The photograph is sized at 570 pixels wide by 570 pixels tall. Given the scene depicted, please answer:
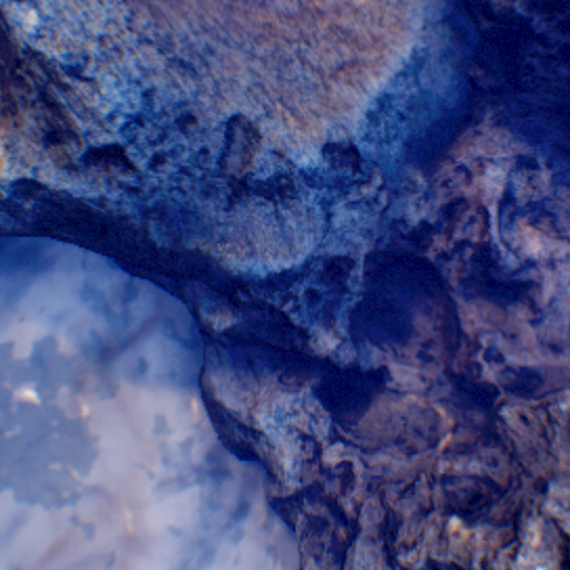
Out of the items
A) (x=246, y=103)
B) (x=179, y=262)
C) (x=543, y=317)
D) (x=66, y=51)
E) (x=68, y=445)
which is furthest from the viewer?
(x=68, y=445)

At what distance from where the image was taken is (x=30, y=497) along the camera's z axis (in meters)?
4.51

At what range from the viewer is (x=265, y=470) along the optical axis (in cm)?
482

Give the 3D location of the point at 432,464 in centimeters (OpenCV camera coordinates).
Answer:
(82, 95, 392)

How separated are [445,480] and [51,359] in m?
2.66

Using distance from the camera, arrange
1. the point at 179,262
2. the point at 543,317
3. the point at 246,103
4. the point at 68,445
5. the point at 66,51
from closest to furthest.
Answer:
1. the point at 66,51
2. the point at 246,103
3. the point at 179,262
4. the point at 543,317
5. the point at 68,445

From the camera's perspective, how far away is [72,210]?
11.6ft

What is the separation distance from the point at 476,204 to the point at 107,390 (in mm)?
2752

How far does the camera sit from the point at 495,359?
4.24 m

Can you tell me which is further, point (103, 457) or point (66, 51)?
point (103, 457)

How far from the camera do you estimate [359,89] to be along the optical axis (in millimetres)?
3839

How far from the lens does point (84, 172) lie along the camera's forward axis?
338 centimetres

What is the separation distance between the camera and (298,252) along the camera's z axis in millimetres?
3888

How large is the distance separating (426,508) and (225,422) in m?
1.44

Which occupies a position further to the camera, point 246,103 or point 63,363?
point 63,363

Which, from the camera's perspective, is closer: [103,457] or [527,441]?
[527,441]

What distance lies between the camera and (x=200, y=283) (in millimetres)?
4133

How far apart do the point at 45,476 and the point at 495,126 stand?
3671 millimetres

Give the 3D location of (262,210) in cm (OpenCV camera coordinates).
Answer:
(-12, -44, 376)

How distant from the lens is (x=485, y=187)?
13.7 ft

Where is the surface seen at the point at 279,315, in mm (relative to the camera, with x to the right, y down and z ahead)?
(-28, 153, 4173)

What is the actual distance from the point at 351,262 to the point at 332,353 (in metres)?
0.59

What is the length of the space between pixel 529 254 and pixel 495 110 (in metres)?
0.95
